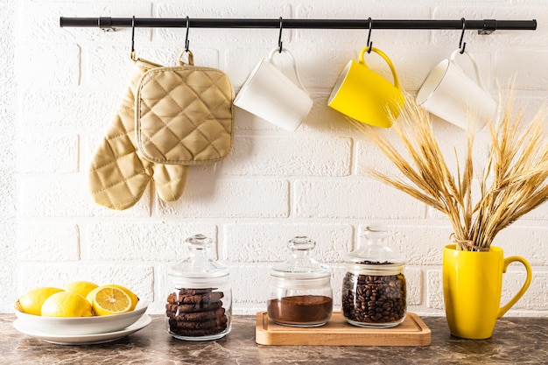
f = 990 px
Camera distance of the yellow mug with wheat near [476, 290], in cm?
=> Approximately 145.3 cm
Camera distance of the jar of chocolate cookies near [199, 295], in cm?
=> Approximately 144.5 cm
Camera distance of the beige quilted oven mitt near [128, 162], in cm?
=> Approximately 155.8 cm
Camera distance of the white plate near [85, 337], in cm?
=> Approximately 140.8 cm
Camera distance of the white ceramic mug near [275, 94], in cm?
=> Approximately 149.6 cm
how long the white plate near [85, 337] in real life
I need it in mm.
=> Approximately 189 mm
